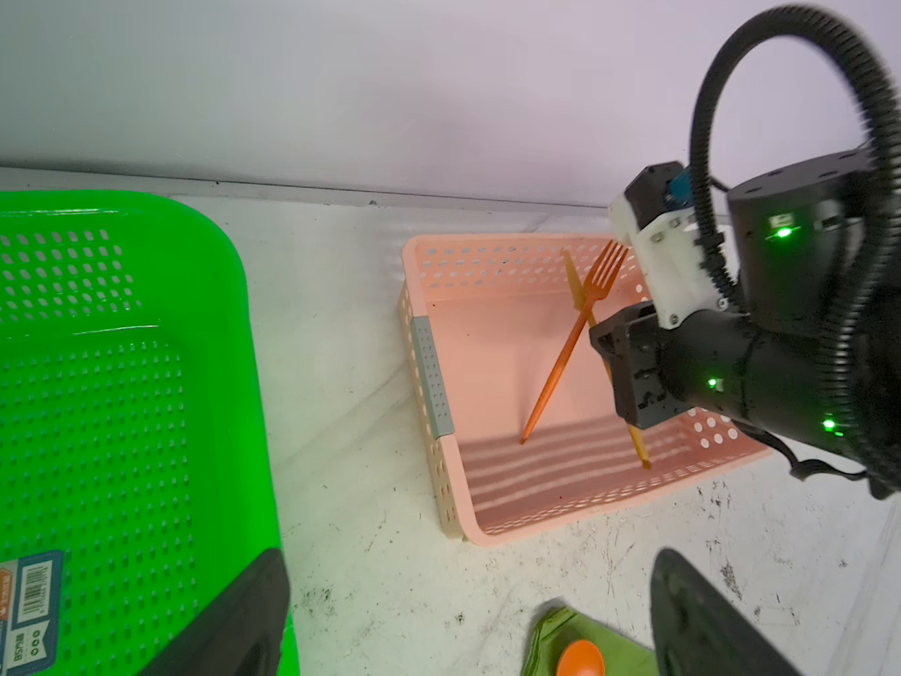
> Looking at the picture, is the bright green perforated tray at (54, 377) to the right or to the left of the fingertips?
Left
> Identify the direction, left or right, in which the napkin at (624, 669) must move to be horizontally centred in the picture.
Left
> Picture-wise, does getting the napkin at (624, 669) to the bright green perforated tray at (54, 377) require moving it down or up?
Up
